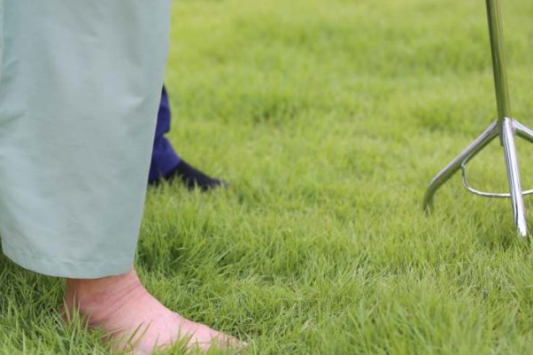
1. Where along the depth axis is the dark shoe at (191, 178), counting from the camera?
roughly 2.21m
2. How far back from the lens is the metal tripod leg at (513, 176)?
roughly 1.83m
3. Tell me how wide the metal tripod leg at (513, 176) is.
roughly 0.02m
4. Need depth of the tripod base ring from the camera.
roughly 1.86m
